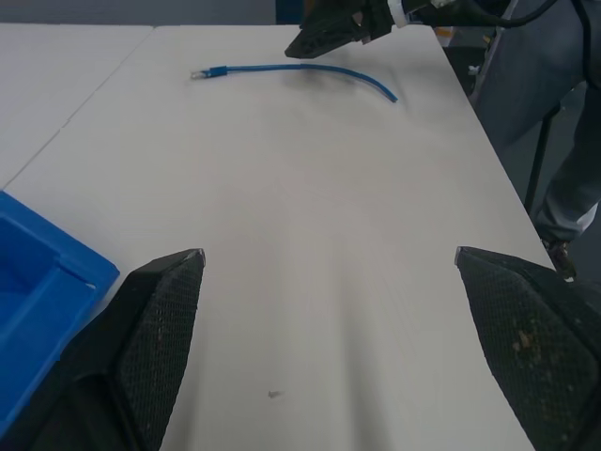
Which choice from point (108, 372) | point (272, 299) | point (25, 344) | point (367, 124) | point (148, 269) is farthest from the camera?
point (367, 124)

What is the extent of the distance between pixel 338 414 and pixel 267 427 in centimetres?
3.2

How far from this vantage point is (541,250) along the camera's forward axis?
21.9cm

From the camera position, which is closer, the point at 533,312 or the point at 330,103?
the point at 533,312

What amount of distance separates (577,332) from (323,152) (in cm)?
24.5

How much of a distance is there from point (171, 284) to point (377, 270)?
15.3 cm

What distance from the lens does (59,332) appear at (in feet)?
0.532

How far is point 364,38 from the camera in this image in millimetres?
346

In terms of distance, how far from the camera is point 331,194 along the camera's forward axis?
258 millimetres

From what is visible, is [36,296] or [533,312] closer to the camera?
[533,312]

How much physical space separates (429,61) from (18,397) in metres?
0.417

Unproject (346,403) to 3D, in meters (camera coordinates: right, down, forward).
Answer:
(0.020, 0.080, 0.166)

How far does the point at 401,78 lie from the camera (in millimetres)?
360

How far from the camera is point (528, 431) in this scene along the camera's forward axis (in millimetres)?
71

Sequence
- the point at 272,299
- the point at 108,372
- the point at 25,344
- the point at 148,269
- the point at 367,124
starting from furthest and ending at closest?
the point at 367,124 → the point at 272,299 → the point at 25,344 → the point at 148,269 → the point at 108,372

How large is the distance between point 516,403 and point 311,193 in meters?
0.198

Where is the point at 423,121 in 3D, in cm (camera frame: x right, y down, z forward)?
(10.5, -9.0, 31.5)

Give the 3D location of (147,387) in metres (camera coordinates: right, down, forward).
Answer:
(-0.028, 0.029, 0.066)

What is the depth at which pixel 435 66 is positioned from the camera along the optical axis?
375 millimetres

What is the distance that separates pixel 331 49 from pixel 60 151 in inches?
10.30

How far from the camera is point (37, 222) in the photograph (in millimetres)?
177

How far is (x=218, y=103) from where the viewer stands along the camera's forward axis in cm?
34.9

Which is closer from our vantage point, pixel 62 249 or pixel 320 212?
pixel 62 249
